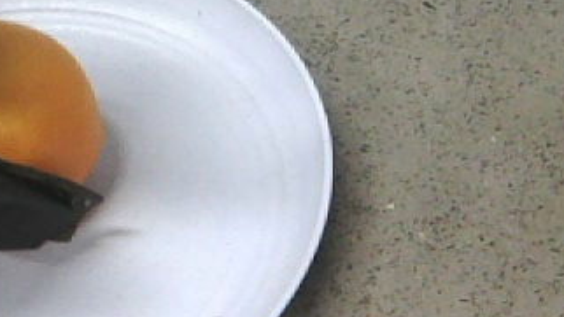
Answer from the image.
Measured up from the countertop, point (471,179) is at 0.0cm.
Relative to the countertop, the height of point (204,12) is 2.4cm.
